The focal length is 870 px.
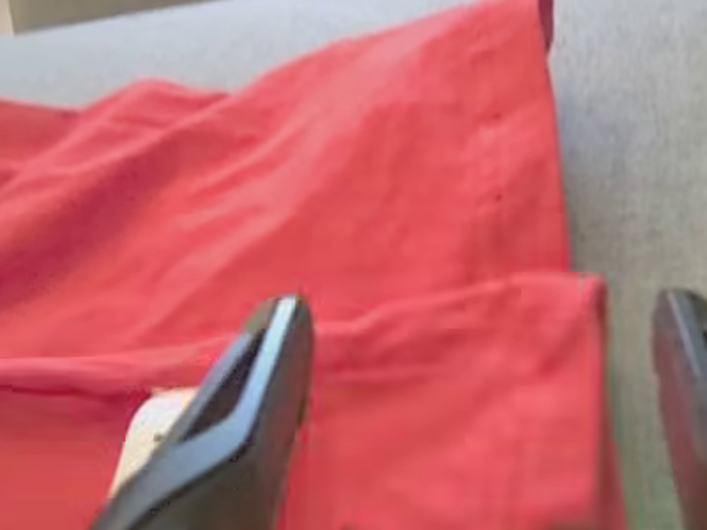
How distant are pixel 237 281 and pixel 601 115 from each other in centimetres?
9.6

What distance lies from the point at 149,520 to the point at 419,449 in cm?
7.2

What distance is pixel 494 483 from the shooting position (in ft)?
0.443

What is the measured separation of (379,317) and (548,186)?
0.042 meters

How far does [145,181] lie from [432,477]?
118 millimetres

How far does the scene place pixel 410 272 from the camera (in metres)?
0.173

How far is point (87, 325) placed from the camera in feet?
0.667

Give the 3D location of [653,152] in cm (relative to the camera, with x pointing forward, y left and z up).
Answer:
(19.3, -6.9, 2.6)

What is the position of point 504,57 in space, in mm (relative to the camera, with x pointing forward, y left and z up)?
(189, -33, 46)

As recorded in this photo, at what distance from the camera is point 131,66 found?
1.056 feet

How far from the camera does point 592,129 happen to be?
20.5cm

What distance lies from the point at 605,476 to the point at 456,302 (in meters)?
0.040

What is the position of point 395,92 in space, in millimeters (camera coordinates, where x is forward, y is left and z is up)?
(198, -10, 39)

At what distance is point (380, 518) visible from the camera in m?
0.141

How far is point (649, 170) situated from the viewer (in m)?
0.189

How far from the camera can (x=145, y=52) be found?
32.7cm

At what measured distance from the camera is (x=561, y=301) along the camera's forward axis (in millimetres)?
146
